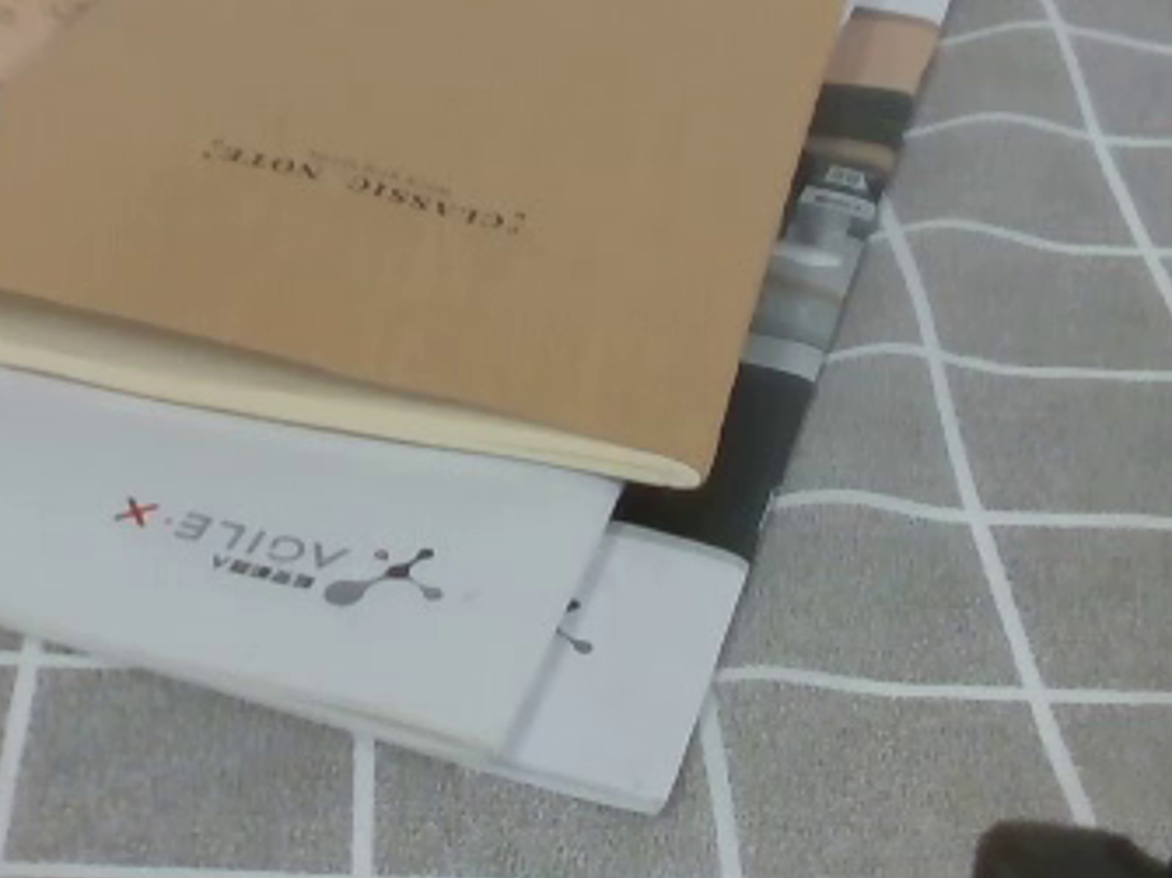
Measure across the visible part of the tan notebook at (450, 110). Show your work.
Real size ≈ 14.1 cm
Opposite edges: (83, 16), (781, 195)
Size in pixels = sqrt((781 - 83)^2 + (195 - 16)^2) = 721 px
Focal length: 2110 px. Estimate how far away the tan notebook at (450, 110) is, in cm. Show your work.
Depth = focal length * real size / size in pixels = 2110 * 14.1 / 721 = 41.3 cm
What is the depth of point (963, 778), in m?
0.290
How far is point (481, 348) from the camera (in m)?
0.337
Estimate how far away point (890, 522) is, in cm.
32.9
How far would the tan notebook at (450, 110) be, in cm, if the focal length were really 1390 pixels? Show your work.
Depth = focal length * real size / size in pixels = 1390 * 14.1 / 721 = 27.2 cm
